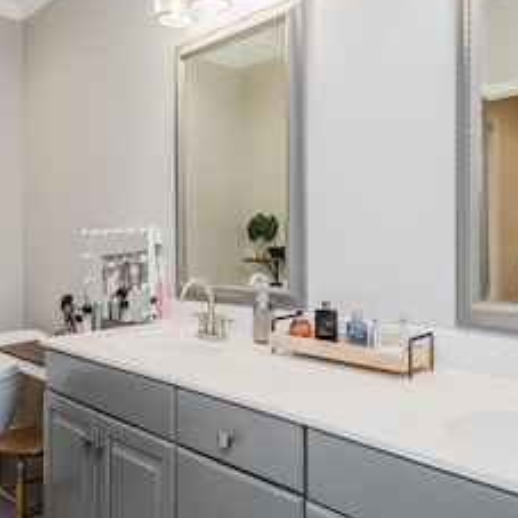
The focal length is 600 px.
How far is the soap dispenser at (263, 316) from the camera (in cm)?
203.1
